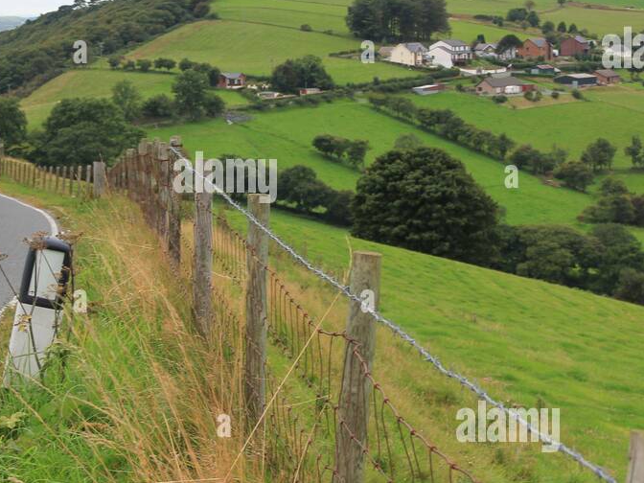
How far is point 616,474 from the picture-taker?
12416 millimetres

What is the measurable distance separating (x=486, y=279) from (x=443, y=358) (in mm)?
18846

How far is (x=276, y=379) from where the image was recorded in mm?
7066

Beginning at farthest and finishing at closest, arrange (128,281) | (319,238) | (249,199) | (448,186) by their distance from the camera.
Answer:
(448,186), (319,238), (128,281), (249,199)

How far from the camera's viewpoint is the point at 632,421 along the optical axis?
16301mm

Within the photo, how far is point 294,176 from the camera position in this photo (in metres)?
74.6

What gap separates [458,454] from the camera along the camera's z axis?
9731 millimetres

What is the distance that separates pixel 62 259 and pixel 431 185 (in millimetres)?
57964

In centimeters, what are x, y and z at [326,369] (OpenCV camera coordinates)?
(4, 131, 1004)

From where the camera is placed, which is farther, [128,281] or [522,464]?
[522,464]

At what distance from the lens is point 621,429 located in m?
15.1

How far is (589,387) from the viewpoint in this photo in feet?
60.6

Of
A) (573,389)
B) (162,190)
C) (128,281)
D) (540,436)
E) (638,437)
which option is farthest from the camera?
(573,389)

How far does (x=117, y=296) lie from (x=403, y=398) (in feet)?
12.9

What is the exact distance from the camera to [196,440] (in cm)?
527

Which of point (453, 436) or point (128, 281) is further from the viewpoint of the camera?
point (453, 436)

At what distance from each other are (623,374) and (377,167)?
47.4m

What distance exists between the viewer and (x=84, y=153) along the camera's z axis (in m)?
74.3

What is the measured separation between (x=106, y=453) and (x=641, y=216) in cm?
7818

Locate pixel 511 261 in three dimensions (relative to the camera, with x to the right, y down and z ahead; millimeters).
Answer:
(12727, 1317, 67454)

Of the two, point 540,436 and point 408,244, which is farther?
point 408,244

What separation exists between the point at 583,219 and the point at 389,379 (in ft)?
220

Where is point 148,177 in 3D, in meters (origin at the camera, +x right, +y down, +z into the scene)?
(-2.41, -0.88, 13.29)
